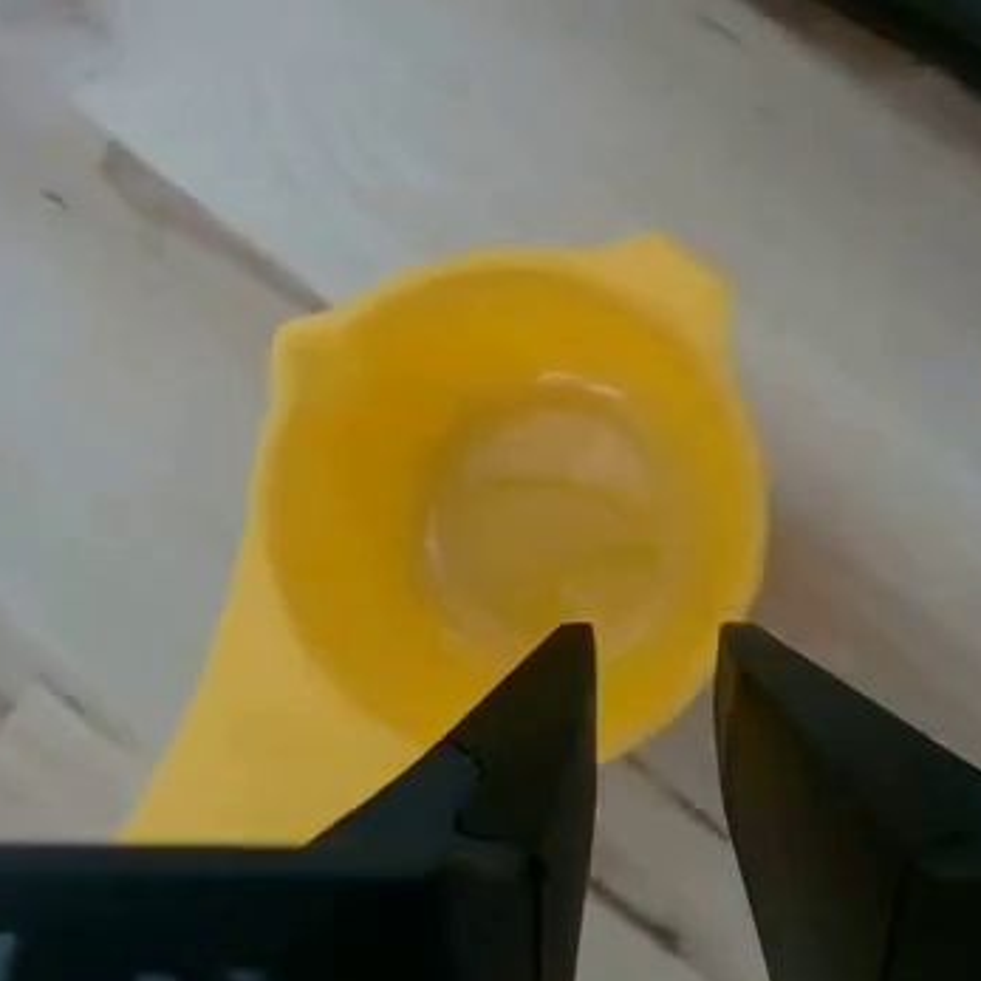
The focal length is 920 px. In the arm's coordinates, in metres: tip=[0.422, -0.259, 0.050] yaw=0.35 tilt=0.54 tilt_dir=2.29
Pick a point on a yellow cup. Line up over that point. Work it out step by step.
Yellow cup: at (513, 484)
Where the gripper would land: (686, 662)
Error right in the image ≈ -0.028 m
Error up in the image ≈ 0.028 m
Image right, in the arm's axes = (cos(yaw), sin(yaw)) = (cos(0.35), sin(0.35)) = (0.939, 0.343)
Image up, in the arm's axes = (-sin(yaw), cos(yaw)) = (-0.343, 0.939)
Move = error right * image right + error up * image up = -0.028 * (0.939, 0.343) + 0.028 * (-0.343, 0.939) = (-0.036, 0.017) m
New position = tip + move = (0.422, -0.259) + (-0.036, 0.017) = (0.386, -0.242) m
Distance to move = sqrt((-0.036)^2 + 0.017^2) = 0.040 m
Lined up before the move (within 0.02 m)? 0.040 >= 0.02, so no
